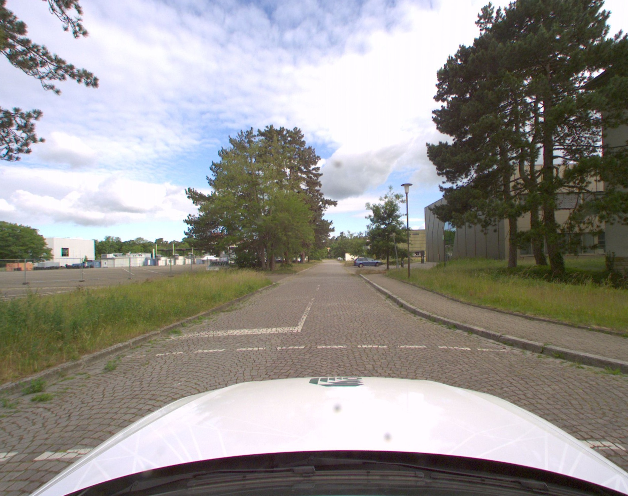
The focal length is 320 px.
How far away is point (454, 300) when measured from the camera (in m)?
10.0

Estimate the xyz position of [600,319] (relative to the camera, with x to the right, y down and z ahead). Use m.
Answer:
(5.75, 1.42, 6.10)

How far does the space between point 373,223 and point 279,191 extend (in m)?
11.4

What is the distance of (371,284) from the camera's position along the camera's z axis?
18564 millimetres

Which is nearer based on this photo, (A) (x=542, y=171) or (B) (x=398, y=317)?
(B) (x=398, y=317)

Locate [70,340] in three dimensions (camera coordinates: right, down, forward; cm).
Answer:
(-391, 147, 536)

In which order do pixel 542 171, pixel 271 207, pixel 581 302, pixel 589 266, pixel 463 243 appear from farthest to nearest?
pixel 463 243 → pixel 271 207 → pixel 589 266 → pixel 542 171 → pixel 581 302

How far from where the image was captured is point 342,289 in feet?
50.0

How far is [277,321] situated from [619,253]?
21.8 metres

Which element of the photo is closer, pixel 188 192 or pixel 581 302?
pixel 581 302

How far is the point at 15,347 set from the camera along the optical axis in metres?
4.89

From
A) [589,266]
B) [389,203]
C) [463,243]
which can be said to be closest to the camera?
[589,266]

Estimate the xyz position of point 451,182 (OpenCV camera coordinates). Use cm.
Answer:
(918, -430, 2102)

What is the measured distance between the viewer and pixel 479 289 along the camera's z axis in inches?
391

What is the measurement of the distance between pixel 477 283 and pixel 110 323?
401 inches

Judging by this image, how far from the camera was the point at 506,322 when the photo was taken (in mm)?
6878

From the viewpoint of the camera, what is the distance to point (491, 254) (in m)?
33.9

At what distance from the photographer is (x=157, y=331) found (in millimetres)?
7213

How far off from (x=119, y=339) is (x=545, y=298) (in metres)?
9.62

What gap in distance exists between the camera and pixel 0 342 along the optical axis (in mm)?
5086

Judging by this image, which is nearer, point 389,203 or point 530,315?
point 530,315

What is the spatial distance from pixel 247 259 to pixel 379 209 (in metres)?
15.1

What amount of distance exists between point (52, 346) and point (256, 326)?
358 centimetres
